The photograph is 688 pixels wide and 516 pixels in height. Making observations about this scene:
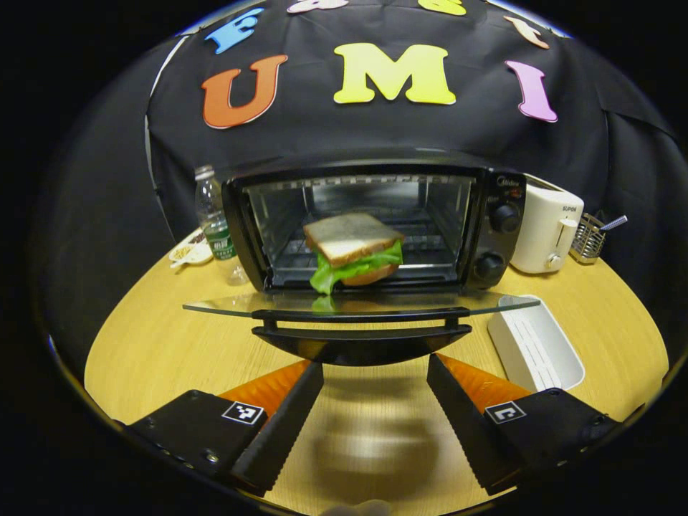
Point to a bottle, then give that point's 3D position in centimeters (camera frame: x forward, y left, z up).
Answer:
(215,222), at (29.9, 19.3, 6.0)

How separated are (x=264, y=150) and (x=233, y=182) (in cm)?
45.2

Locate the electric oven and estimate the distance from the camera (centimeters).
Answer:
(501, 244), 21.1 centimeters

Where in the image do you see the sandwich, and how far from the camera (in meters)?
(351, 247), 0.242 meters

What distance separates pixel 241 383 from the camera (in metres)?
0.20

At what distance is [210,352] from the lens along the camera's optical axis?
23.6 centimetres

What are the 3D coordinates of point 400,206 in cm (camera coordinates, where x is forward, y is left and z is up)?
(42.9, -11.0, 11.5)

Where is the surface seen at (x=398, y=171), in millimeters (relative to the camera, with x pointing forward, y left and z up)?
(191, -47, 90)

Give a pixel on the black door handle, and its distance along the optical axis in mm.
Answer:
(361,337), 104 mm

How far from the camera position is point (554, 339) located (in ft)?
0.46

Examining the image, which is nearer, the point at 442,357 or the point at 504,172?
the point at 442,357

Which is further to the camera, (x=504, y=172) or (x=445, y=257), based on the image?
(x=445, y=257)

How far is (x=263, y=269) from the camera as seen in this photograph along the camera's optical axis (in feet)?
0.96

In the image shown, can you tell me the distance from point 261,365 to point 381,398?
5.39 inches

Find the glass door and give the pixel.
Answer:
(496, 304)

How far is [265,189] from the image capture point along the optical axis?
8.65 inches

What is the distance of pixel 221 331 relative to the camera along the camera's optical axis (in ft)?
0.88

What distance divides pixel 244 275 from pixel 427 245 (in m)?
0.29

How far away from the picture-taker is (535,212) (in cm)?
22.4

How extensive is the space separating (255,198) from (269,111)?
18.64 inches

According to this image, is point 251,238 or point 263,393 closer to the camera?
point 263,393

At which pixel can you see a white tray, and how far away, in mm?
(546, 351), 143 mm

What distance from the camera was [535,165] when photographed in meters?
0.47
